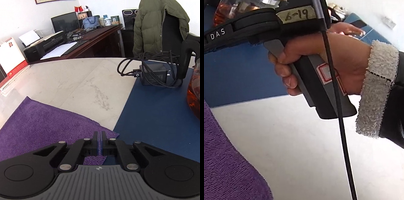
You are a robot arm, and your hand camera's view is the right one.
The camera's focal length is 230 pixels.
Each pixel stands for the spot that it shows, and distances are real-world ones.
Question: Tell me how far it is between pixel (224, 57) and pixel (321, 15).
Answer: ~21.1 cm

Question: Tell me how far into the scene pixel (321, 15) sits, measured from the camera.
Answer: ~21.9 cm

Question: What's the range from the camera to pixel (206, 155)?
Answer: ~20.8 cm

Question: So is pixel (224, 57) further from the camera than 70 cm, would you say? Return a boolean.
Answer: false

